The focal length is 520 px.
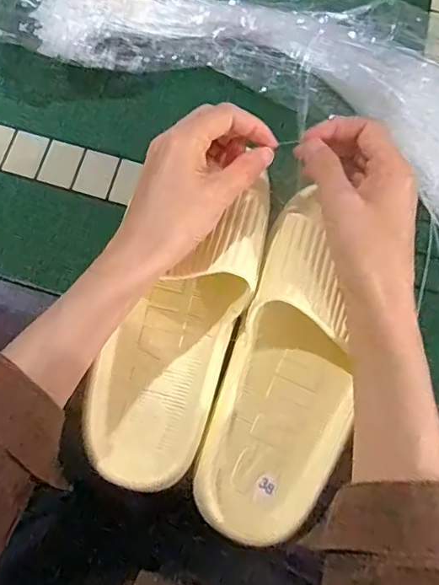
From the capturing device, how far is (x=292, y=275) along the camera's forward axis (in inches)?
13.59

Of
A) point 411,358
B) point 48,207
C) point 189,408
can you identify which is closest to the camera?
point 411,358

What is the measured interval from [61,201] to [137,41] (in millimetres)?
152

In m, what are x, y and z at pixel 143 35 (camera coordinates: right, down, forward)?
(-0.065, -0.220, 0.417)

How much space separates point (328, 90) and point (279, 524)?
331 millimetres

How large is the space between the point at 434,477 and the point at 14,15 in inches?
16.93

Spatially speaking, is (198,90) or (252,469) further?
(198,90)

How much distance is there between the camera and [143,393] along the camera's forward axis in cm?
36.7

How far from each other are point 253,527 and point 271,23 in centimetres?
38.5

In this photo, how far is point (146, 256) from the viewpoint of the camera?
31.2 cm

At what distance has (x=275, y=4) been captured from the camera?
0.431 meters

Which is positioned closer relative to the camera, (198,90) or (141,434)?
(141,434)

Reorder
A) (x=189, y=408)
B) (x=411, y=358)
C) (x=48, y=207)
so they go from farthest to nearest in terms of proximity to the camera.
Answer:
(x=48, y=207), (x=189, y=408), (x=411, y=358)

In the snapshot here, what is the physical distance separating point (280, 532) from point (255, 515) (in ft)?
0.056

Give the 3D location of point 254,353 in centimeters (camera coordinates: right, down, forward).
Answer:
(2.2, 4.0, 38.0)

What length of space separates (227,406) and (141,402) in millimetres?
59

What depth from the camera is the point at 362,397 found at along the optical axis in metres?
0.341

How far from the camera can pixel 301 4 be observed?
43.1 cm

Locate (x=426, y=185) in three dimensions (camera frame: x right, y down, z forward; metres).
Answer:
(0.162, -0.088, 0.424)

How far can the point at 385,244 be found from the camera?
0.320 m

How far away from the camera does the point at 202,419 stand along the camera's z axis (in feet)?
1.184

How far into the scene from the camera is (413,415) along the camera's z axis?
317mm
